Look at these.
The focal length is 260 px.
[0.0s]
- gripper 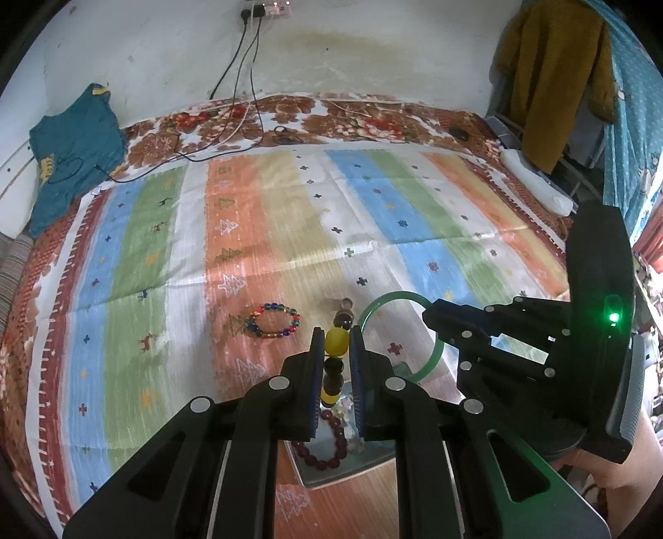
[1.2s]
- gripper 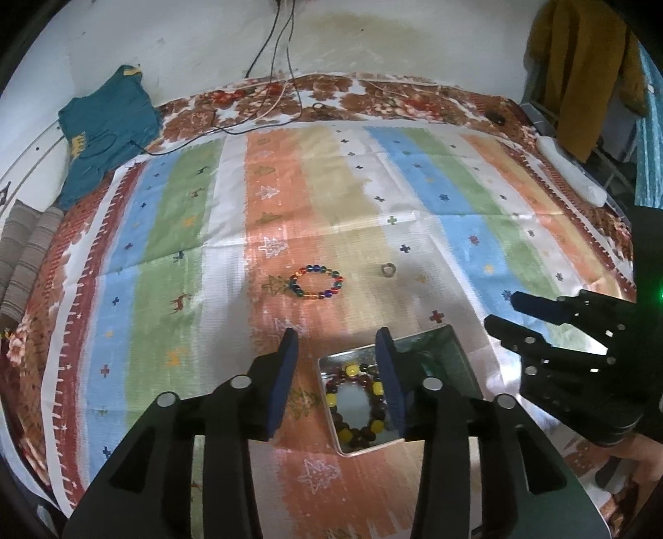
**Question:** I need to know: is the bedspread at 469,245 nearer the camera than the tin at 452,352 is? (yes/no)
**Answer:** no

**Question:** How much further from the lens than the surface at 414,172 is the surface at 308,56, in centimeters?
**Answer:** Roughly 19.1 cm farther from the camera.

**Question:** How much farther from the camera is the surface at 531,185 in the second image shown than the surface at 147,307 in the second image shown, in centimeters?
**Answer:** Looks like 28.2 cm.

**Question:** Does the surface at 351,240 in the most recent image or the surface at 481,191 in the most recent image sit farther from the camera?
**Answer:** The surface at 481,191 in the most recent image, by depth.

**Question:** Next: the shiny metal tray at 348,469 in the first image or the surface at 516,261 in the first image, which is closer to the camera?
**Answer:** Should be the shiny metal tray at 348,469 in the first image.

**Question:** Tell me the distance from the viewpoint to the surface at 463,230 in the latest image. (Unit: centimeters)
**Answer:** 40.7 cm, roughly.

